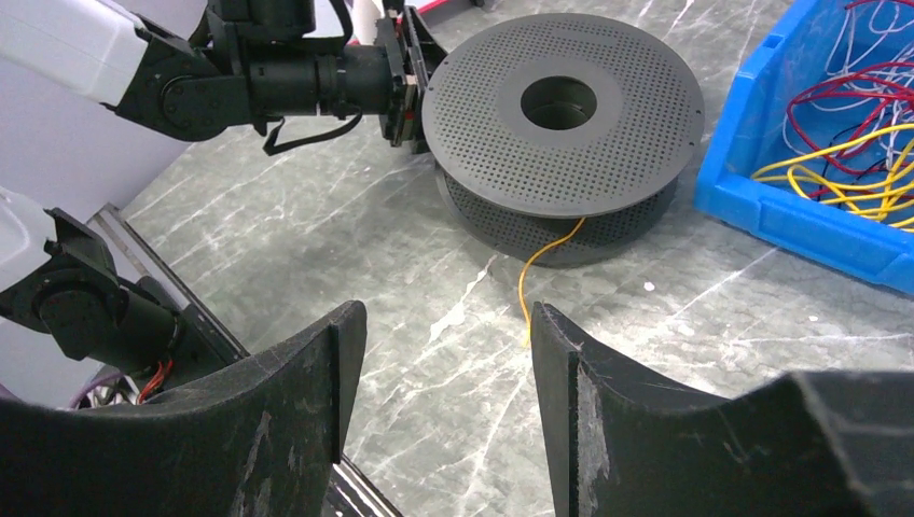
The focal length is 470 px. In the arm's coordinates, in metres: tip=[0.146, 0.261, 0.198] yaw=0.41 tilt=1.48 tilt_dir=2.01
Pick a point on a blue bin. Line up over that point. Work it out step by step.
Blue bin: pixel (852, 242)
Going straight down, the gripper lands at: (551, 446)
Error right in the image ≈ 0.186 m
Error up in the image ≈ 0.085 m
Image right, in the arm's axes = (cos(yaw), sin(yaw)) = (cos(0.41), sin(0.41)) = (0.917, 0.399)
Image up, in the arm's axes = (-sin(yaw), cos(yaw)) = (-0.399, 0.917)
Move = error right · image right + error up · image up = 0.186 · (0.917, 0.399) + 0.085 · (-0.399, 0.917) = (0.137, 0.152) m
Target = tip + move = (0.146, 0.261) + (0.137, 0.152) = (0.283, 0.413) m
Distance to move = √(0.137² + 0.152²) = 0.205 m
Lined up to begin with (within 0.02 m)? 0.205 ≥ 0.02, so no
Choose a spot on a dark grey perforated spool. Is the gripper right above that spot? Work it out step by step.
Dark grey perforated spool: pixel (515, 232)
Going straight down, the gripper lands at: (551, 446)
Error right in the image ≈ -0.009 m
Error up in the image ≈ 0.155 m
Image right, in the arm's axes = (cos(yaw), sin(yaw)) = (cos(0.41), sin(0.41)) = (0.917, 0.399)
Image up, in the arm's axes = (-sin(yaw), cos(yaw)) = (-0.399, 0.917)
Move = error right · image right + error up · image up = -0.009 · (0.917, 0.399) + 0.155 · (-0.399, 0.917) = (-0.070, 0.139) m
Target = tip + move = (0.146, 0.261) + (-0.070, 0.139) = (0.076, 0.400) m
Distance to move = √((-0.070)² + 0.139²) = 0.156 m
Lined up (within 0.02 m)? 0.156 ≥ 0.02, so no
